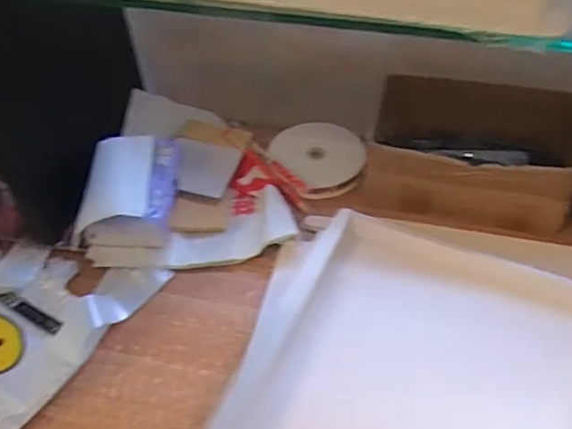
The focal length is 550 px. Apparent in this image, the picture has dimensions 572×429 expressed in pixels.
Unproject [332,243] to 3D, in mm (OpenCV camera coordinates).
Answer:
(58, 35, 676)

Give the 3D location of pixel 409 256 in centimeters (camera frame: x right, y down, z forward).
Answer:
(15.1, 5.1, 66.3)

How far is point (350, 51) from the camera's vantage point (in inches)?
34.63

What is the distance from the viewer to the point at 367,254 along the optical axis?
0.67 meters

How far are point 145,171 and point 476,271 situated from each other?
426mm

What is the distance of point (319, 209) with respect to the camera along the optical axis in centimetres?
76.6

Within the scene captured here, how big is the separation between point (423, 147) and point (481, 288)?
0.22 m

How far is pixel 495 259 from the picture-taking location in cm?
64.3

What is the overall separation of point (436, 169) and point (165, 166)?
0.35m

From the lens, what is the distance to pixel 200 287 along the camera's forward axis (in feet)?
2.26

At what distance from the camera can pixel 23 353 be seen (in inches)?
25.29

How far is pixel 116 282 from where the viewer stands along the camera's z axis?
2.277ft

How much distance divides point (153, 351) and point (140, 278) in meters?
0.10

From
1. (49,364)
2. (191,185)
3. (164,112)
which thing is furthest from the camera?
(164,112)

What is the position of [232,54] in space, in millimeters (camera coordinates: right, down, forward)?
(-90, -269, 931)

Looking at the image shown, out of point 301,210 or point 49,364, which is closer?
point 49,364

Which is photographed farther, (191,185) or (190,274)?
(191,185)

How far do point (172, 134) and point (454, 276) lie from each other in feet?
1.47

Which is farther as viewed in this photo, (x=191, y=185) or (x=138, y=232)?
(x=191, y=185)

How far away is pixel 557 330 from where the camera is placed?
0.57 m

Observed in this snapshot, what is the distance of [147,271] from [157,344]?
0.351 feet

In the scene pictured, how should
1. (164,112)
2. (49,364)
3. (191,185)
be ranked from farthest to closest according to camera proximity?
1. (164,112)
2. (191,185)
3. (49,364)

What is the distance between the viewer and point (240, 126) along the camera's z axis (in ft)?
2.94
